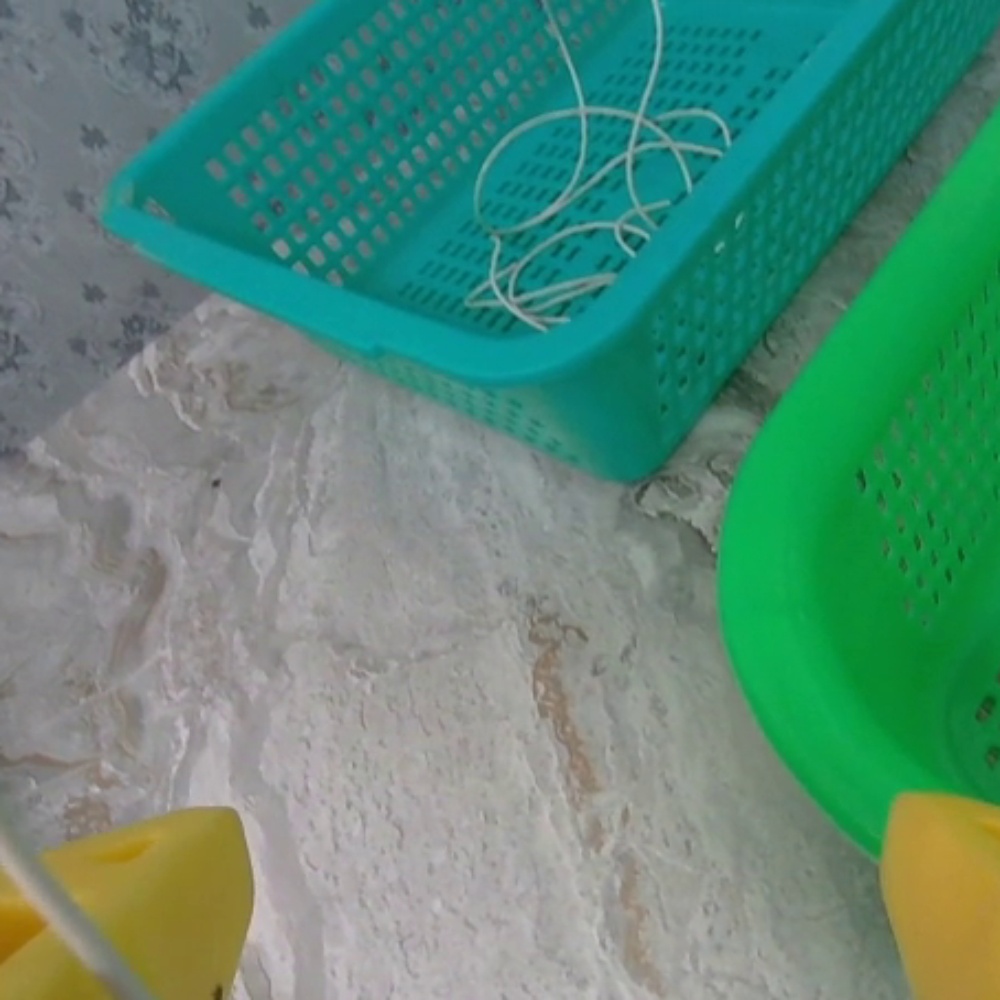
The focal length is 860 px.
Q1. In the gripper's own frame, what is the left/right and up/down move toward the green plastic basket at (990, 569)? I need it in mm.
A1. 117 mm right and 40 mm down

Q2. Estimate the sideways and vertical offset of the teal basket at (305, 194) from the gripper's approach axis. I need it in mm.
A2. 113 mm left and 38 mm up

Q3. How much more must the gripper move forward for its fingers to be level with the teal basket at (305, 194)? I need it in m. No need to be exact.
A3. ~0.34 m

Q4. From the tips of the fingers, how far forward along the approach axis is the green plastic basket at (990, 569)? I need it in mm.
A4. ~135 mm

